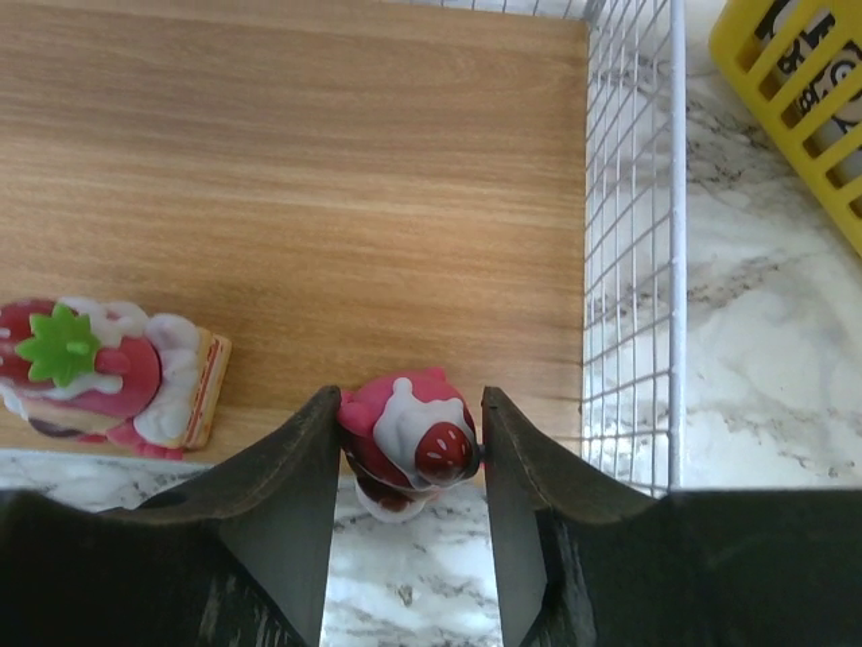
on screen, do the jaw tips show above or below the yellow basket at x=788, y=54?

In the image, the jaw tips are below the yellow basket at x=788, y=54.

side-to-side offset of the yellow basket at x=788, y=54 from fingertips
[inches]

Measured left/right from the fingertips, the yellow basket at x=788, y=54 sits 5.3 inches to the right.

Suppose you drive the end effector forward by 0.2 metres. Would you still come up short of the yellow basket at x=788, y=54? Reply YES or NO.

NO.

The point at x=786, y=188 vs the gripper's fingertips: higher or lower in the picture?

In the picture, the point at x=786, y=188 appears higher than the gripper's fingertips.

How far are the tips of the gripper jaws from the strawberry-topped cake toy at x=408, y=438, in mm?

The distance separating the strawberry-topped cake toy at x=408, y=438 from the fingertips is 21 millimetres.

